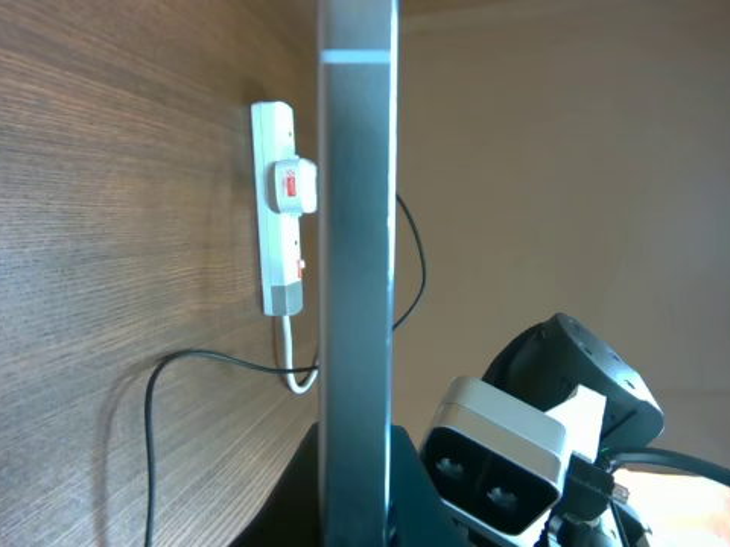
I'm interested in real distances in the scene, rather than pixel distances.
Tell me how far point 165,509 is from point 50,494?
10.0 cm

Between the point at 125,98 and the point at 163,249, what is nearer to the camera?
the point at 125,98

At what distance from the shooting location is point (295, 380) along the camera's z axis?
0.545m

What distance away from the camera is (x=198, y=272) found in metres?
0.364

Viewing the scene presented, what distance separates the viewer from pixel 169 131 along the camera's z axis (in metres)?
0.334

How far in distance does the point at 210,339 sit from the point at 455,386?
0.863ft

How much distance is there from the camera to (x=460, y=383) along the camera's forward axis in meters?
0.162

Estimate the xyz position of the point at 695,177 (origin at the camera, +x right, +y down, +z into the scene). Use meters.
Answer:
(0.493, -0.144, 0.731)

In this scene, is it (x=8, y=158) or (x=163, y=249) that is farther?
(x=163, y=249)

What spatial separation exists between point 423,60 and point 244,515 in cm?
68.6

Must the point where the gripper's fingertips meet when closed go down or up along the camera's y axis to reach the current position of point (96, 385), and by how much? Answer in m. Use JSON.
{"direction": "down", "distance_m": 0.027}

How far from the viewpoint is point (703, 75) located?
2.339 feet

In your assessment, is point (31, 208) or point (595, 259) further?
point (595, 259)

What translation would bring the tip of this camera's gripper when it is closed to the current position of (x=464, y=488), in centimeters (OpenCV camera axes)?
(3.4, 3.7, 6.6)

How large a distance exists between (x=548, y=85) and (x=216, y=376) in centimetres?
65.4

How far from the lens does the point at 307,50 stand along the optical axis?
606mm

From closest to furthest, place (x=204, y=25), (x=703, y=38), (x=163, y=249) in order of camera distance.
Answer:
(x=163, y=249)
(x=204, y=25)
(x=703, y=38)

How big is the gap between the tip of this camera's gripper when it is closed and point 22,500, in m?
0.212

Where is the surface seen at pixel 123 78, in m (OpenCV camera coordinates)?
(-0.144, -0.116, 0.291)

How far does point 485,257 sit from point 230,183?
0.501m

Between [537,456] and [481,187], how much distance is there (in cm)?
68.6

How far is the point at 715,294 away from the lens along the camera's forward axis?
74.7cm

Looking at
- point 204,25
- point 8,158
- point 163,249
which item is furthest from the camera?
point 204,25

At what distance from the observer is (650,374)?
0.781 meters

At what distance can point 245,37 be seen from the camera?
1.456 ft

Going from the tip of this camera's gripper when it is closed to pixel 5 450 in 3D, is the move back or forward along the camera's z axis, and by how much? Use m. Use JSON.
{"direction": "forward", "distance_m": 0.119}

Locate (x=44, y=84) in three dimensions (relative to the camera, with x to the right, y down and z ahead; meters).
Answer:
(-0.156, -0.092, 0.237)
